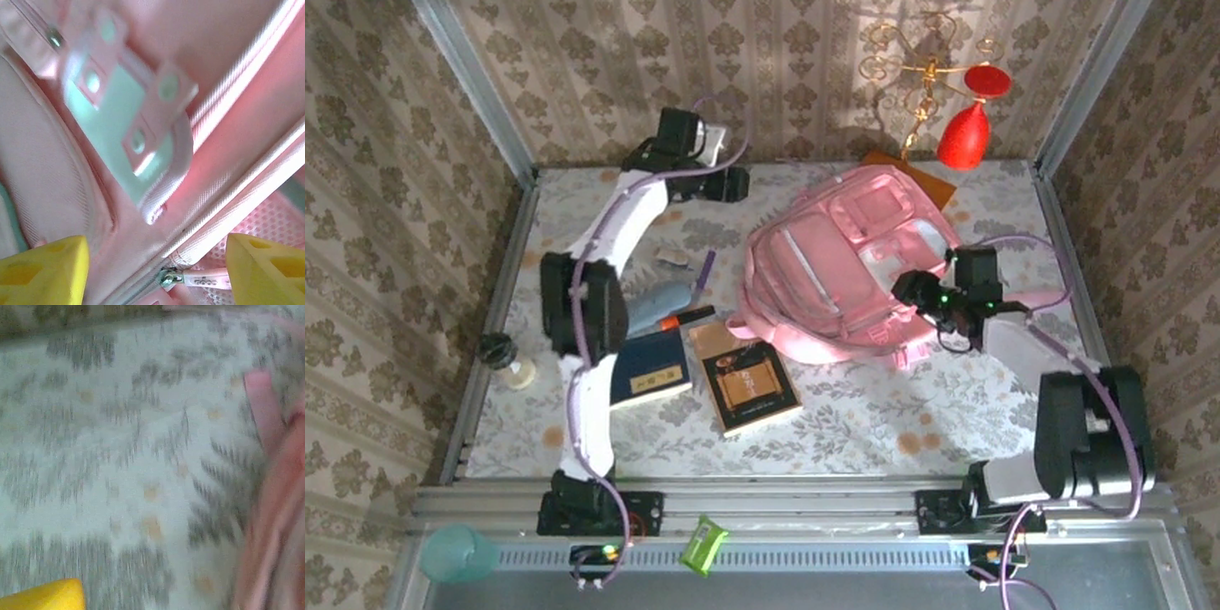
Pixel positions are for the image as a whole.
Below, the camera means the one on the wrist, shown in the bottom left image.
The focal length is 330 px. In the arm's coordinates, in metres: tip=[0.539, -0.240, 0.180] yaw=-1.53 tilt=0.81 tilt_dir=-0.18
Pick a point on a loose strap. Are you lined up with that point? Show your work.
Loose strap: pixel (262, 414)
Where the gripper would land, going straight down: (152, 588)
Error right in the image: about 0.095 m
Error up in the image: about 0.148 m
Image right, in the arm's axes = (cos(yaw), sin(yaw)) = (cos(-1.53), sin(-1.53)) = (0.041, -0.999)
Image up, in the arm's axes = (-sin(yaw), cos(yaw)) = (0.999, 0.041)
Move = error right * image right + error up * image up = 0.095 * (0.041, -0.999) + 0.148 * (0.999, 0.041) = (0.152, -0.089) m
Goal = tip + move = (0.539, -0.240) + (0.152, -0.089) = (0.691, -0.329) m
Length of the move = sqrt(0.152^2 + (-0.089)^2) = 0.176 m
Lined up (within 0.02 m)? 0.176 >= 0.02, so no
